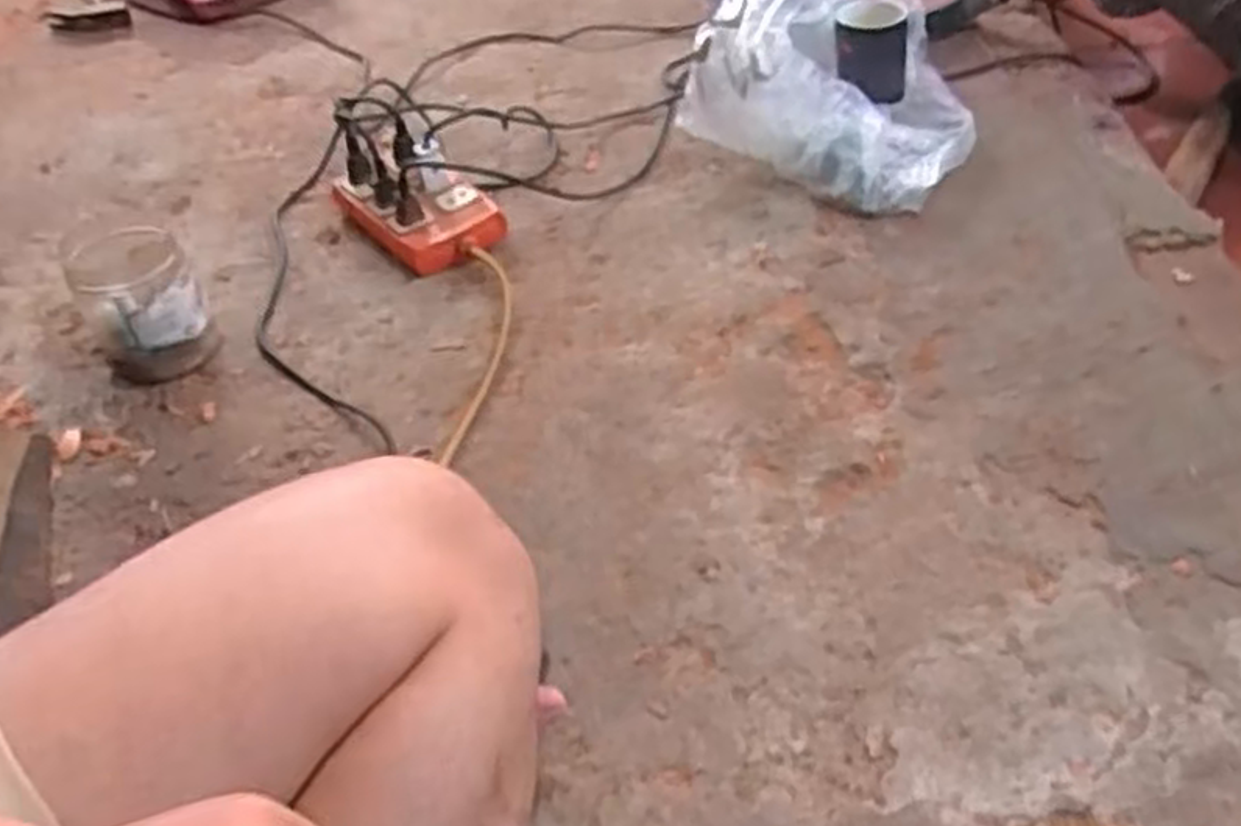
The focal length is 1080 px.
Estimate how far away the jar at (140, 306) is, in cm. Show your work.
Endpoints: (110, 228), (174, 379)
Actual size ≈ 14.3 cm
Size in pixels = √((174 - 110)² + (379 - 228)²) = 164 px
Distance = focal length × actual size / size in pixels = 1080 × 14.3 / 164 = 94.2 cm
